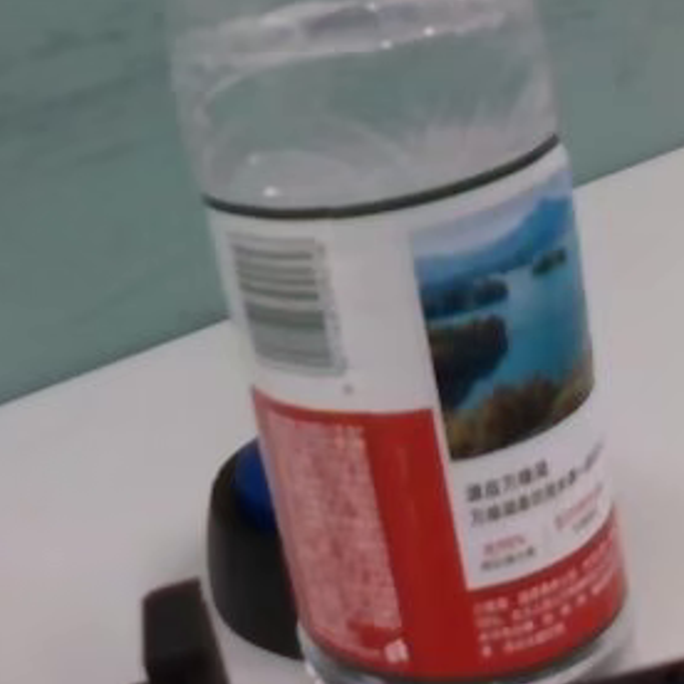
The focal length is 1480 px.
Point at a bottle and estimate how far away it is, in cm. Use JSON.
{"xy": [360, 65], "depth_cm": 23.8}
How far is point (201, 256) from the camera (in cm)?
58.1
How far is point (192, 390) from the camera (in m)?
0.53
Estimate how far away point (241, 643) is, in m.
0.36
